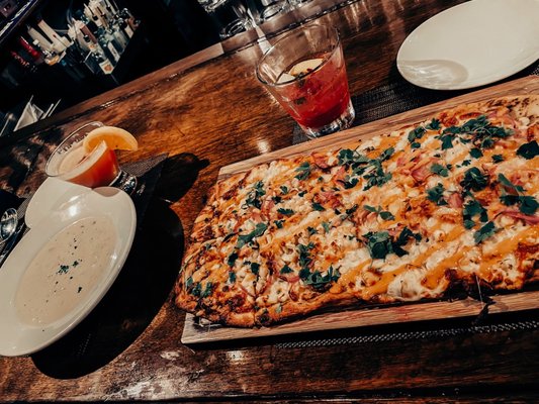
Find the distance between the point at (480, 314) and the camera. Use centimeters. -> 28.2 centimeters
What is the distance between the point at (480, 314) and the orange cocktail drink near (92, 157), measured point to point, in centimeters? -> 38.5 centimeters
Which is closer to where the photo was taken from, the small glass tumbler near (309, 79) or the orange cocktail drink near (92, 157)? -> the small glass tumbler
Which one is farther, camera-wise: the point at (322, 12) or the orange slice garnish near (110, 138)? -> the point at (322, 12)
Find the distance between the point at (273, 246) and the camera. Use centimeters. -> 35.5 centimeters
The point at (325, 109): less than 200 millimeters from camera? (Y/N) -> N
